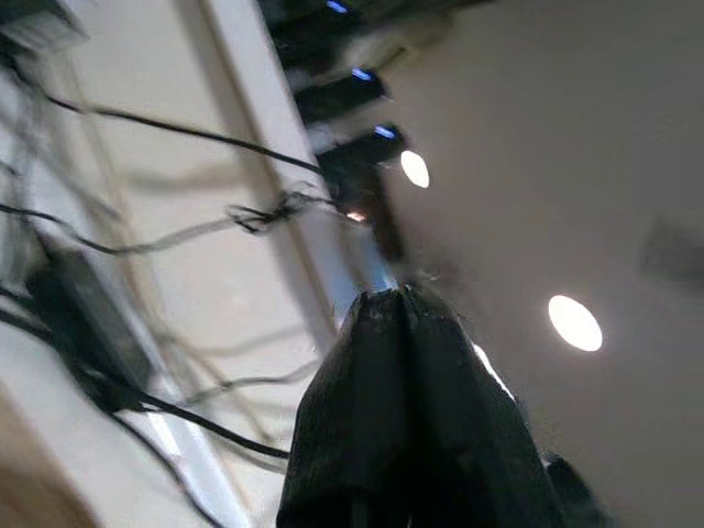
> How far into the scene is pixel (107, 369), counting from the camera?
Approximately 35.6 cm.
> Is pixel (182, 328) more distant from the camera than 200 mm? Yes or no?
Yes.
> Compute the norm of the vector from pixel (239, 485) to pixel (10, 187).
Approximately 36.4 cm.
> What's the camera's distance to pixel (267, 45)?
Approximately 39.0 cm.
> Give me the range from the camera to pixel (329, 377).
Approximately 6.8 cm.
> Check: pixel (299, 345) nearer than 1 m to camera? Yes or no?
Yes.
